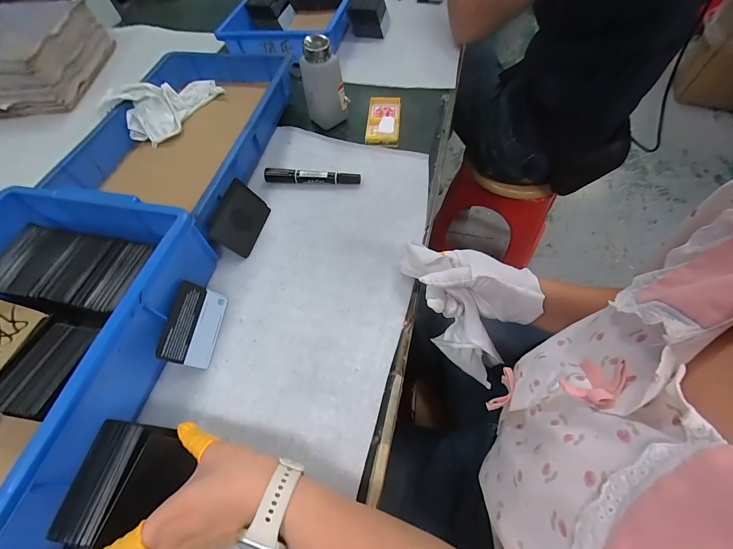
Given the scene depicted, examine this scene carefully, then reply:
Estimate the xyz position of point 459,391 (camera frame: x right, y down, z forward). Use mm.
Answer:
(135, 170, 457)

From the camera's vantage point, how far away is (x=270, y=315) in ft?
1.237

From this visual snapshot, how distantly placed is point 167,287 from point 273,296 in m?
0.112

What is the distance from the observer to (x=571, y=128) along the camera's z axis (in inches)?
25.86

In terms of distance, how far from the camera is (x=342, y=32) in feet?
2.262

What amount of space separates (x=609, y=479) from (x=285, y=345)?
0.291m

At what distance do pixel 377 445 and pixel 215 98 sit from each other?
0.595 meters

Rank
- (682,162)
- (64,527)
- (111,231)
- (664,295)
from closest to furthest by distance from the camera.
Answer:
(664,295) < (64,527) < (111,231) < (682,162)

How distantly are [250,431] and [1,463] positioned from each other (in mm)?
226

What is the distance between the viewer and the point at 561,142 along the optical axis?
0.679 meters

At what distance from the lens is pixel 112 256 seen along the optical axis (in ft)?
1.166

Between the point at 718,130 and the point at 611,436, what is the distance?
6.344ft

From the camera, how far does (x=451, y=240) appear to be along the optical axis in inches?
51.07

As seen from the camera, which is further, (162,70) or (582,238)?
(582,238)

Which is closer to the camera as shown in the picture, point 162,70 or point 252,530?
point 252,530

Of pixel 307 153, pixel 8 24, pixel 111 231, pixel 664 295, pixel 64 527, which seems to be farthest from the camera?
pixel 8 24

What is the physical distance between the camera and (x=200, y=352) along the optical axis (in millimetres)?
347

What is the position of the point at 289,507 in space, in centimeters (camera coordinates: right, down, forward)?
(-5.9, 17.9, 24.2)

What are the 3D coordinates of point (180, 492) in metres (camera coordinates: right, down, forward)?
(-0.141, 0.165, 0.239)

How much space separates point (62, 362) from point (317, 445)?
0.256 metres

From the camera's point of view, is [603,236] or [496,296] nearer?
[496,296]

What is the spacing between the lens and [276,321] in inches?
14.66

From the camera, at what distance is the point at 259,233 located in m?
0.441
